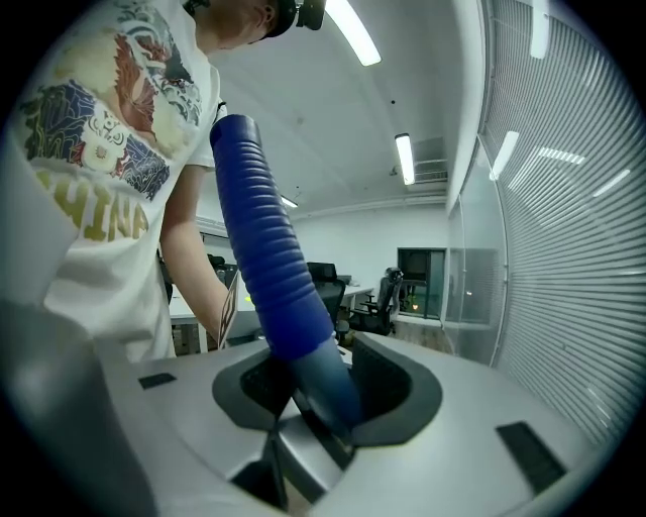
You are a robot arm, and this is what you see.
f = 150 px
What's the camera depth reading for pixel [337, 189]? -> Looks like 4.25 m.
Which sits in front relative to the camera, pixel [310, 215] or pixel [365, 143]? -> It looks like pixel [365, 143] is nearer.
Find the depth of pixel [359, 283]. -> Pixel [359, 283] sits about 4.09 m away.
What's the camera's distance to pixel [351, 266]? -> Roughly 4.26 m from the viewpoint.
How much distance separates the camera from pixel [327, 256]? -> Pixel [327, 256] sits about 4.66 m away.
